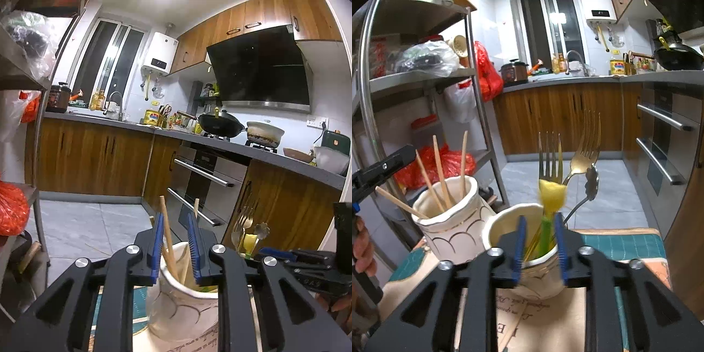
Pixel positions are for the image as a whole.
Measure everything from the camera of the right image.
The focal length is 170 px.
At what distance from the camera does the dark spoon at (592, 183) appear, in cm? Its depth is about 12.1 cm.
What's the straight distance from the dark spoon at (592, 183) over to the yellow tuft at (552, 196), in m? Estimated: 0.033 m.
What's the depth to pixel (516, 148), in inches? Estimated at 67.7 in.
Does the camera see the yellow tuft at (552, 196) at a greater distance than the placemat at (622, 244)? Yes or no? no
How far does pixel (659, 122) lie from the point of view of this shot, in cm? 55.6 cm.
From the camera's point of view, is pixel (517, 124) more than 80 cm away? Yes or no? yes
